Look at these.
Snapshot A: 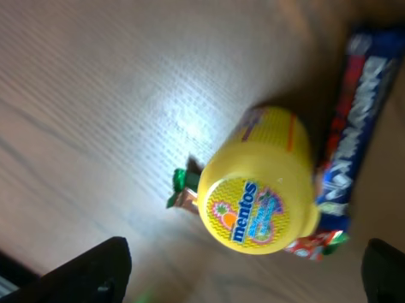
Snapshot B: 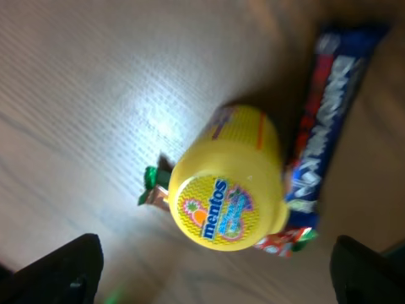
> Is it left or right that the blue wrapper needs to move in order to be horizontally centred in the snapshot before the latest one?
left
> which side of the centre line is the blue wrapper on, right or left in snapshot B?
right
